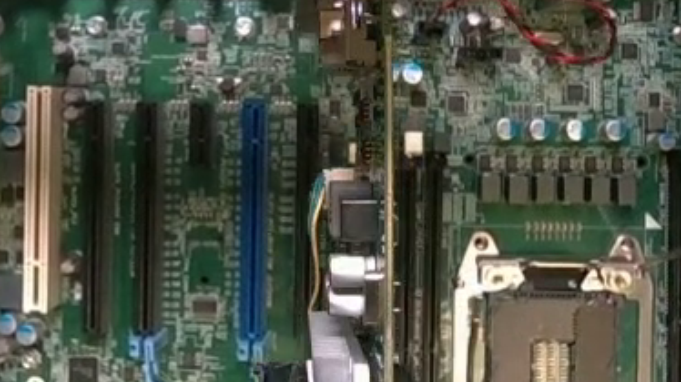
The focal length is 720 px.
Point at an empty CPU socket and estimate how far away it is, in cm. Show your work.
Location: (547, 357)
Edges: (453, 337), (655, 343)
Size in pixels = √((655 - 453)² + (343 - 337)²) = 202 px
Actual size ≈ 7.8 cm
Distance = focal length × actual size / size in pixels = 720 × 7.8 / 202 = 27.8 cm
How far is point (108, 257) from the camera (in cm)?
28.2
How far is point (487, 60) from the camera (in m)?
0.28
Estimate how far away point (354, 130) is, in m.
0.28
